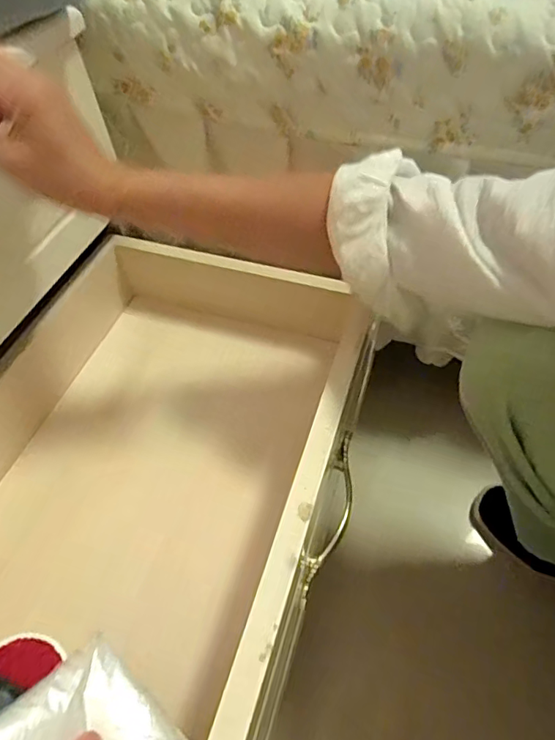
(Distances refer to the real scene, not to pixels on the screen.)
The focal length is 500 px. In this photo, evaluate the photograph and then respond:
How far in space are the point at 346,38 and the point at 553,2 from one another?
0.169 meters

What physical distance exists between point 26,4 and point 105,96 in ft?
0.311

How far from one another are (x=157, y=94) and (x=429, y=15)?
0.265 meters

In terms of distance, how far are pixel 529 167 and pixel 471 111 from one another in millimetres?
71

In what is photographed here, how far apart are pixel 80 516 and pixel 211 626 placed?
15.2cm

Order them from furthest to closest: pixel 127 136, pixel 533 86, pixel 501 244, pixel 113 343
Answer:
pixel 113 343, pixel 127 136, pixel 533 86, pixel 501 244

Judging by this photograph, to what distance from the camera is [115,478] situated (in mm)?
502

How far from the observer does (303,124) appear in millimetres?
448

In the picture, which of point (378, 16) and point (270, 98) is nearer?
point (378, 16)

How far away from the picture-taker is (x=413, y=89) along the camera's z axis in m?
0.402

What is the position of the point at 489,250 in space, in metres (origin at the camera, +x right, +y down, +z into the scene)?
(0.117, -0.067, 0.261)

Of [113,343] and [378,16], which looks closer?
[378,16]

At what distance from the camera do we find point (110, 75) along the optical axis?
1.535 feet

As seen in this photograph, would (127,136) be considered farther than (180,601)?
Yes

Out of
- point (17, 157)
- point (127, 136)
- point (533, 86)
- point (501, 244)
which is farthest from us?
point (127, 136)

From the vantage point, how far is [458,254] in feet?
0.889

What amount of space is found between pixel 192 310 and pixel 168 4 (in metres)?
0.317

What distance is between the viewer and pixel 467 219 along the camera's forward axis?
0.276 metres

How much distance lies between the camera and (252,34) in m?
0.406

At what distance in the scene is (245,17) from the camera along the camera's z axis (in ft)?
1.323

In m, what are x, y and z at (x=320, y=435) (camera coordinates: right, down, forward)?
(0.033, 0.045, 0.371)

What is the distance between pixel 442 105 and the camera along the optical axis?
1.322 feet

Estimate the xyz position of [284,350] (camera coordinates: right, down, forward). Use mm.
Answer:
(9, -26, 560)
